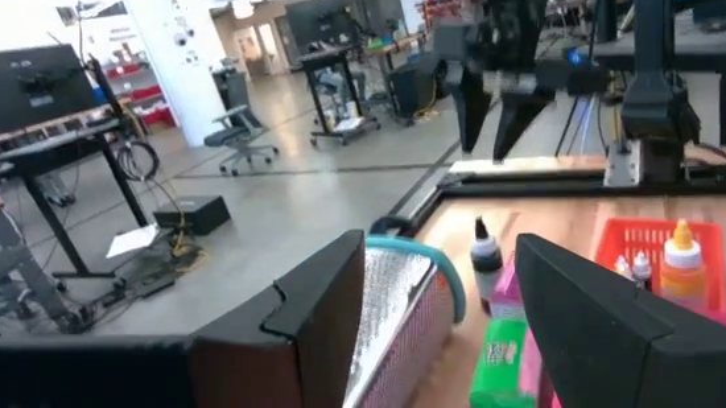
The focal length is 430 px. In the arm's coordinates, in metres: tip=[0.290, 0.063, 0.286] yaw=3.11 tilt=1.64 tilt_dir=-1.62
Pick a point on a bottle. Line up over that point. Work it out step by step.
Bottle: pixel (482, 254)
Where the gripper would land: below the picture
Error right in the picture ~ 0.045 m
Error up in the picture ~ 0.327 m
Picture right, in the arm's axes = (cos(yaw), sin(yaw)) = (cos(3.11), sin(3.11)) = (-1.000, 0.032)
Picture up, in the arm's axes = (-sin(yaw), cos(yaw)) = (-0.032, -1.000)
Move = error right * picture right + error up * picture up = 0.045 * (-1.000, 0.032) + 0.327 * (-0.032, -1.000) = (-0.055, -0.326) m
Target = tip + move = (0.290, 0.063) + (-0.055, -0.326) = (0.235, -0.263) m
Length of the move = sqrt((-0.055)**2 + (-0.326)**2) = 0.331 m
Lined up before the move (within 0.02 m)? 0.331 >= 0.02, so no
